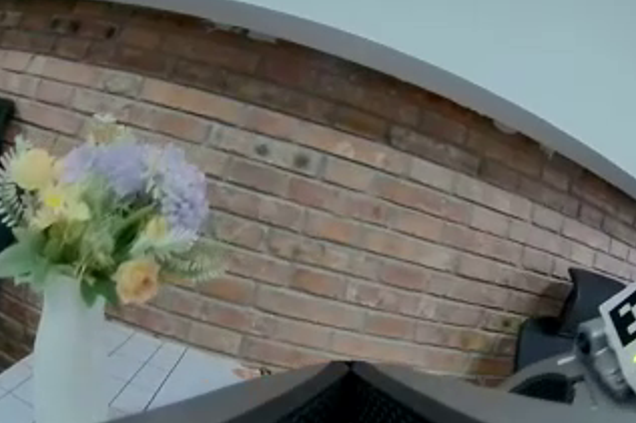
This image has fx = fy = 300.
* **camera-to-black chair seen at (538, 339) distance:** 60cm
